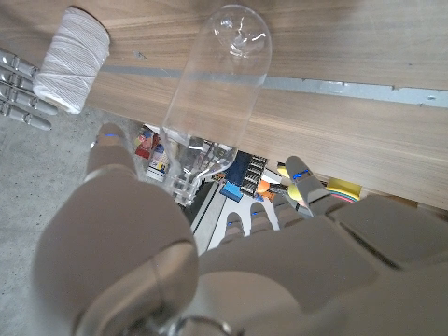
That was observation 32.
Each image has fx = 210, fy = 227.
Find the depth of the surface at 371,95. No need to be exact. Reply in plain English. Seen from the camera, the surface at 371,95 lies at a depth of 19 centimetres.
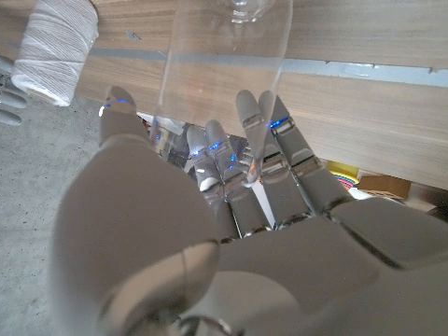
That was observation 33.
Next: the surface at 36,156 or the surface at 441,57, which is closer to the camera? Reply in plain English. From the camera's viewpoint, the closer of the surface at 36,156 and the surface at 441,57 is the surface at 441,57.
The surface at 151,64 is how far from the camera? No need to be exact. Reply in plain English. From where the picture was taken, the surface at 151,64 is about 29 centimetres away.
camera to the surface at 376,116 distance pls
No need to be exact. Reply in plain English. Seen from the camera, the surface at 376,116 lies at a depth of 24 centimetres.
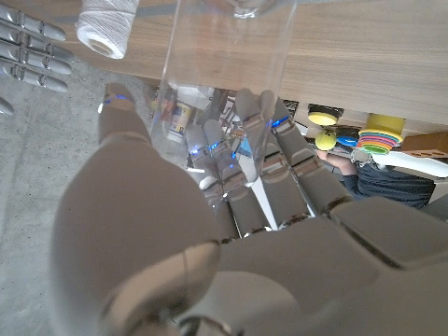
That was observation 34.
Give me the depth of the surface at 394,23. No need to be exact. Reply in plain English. Seen from the camera, the surface at 394,23 lies at a depth of 22 centimetres.
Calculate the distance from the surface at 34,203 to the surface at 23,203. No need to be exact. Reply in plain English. The surface at 23,203 lies at a distance from the surface at 34,203 of about 3 centimetres.
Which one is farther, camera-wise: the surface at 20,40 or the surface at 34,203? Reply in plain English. Of the two, the surface at 20,40 and the surface at 34,203, the farther is the surface at 34,203.
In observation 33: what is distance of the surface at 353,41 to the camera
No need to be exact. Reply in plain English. The scene depth at the surface at 353,41 is 16 centimetres.
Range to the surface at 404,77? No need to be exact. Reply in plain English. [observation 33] The distance between the lens and the surface at 404,77 is 18 centimetres.
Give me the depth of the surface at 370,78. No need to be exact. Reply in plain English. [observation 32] The surface at 370,78 is at a depth of 17 centimetres.
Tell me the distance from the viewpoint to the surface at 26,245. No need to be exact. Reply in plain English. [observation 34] The surface at 26,245 lies at roughly 70 centimetres from the camera.
